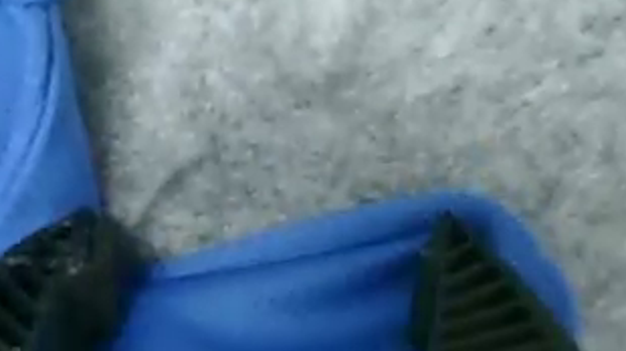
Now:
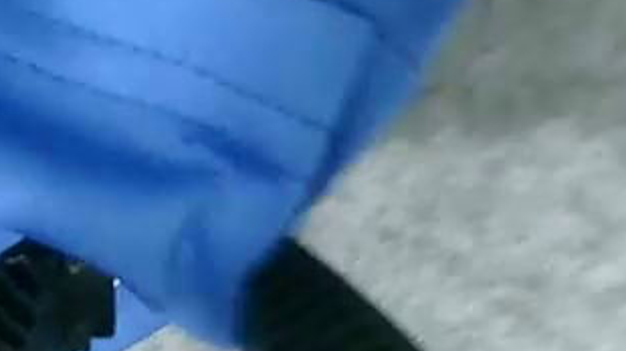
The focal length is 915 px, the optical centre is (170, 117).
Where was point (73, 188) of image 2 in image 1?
out of view
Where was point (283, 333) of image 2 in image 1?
on the gripper
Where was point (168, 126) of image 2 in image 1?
out of view
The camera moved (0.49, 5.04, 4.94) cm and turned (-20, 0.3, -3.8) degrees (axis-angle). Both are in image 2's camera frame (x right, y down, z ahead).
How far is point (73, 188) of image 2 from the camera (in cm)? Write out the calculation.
Match in image 1: out of view, so can't triangulate
Estimated depth ≈ 12.6 cm
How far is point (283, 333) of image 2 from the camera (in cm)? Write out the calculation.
Match in image 1: it moves with the camera, so can't triangulate
Estimated depth ≈ 10.5 cm
